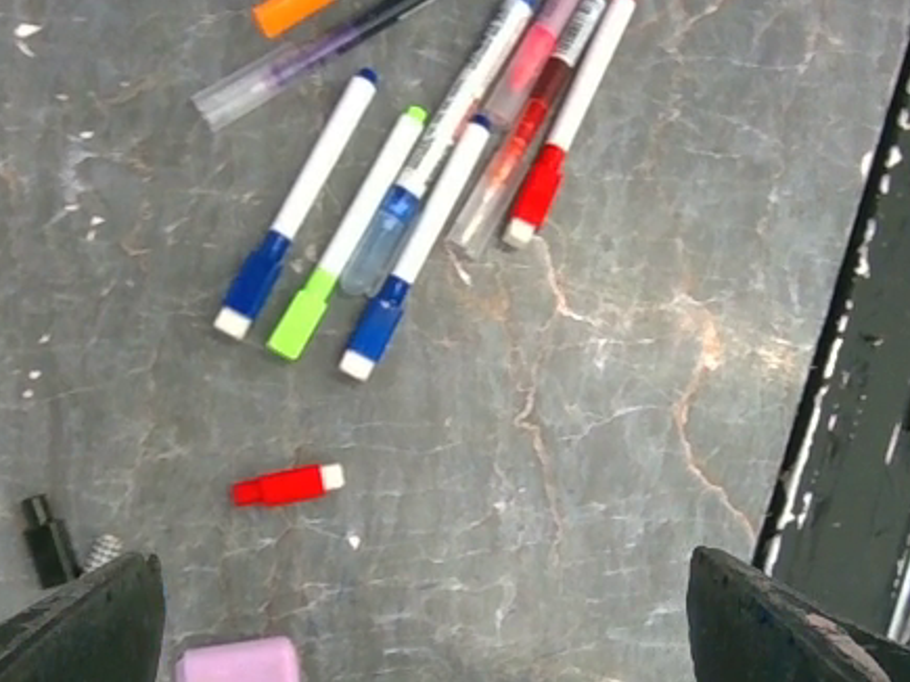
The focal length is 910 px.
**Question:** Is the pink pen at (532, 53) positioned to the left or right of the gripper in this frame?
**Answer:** right

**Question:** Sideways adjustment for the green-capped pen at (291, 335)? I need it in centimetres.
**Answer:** 4.8cm left

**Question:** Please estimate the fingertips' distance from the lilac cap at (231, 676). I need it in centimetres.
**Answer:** around 19.8cm

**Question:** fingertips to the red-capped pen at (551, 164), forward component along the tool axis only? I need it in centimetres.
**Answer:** around 22.6cm

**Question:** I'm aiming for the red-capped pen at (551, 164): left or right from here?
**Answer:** right

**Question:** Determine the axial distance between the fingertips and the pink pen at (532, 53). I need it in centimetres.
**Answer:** around 25.8cm

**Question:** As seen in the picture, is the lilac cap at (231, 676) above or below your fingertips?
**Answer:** below

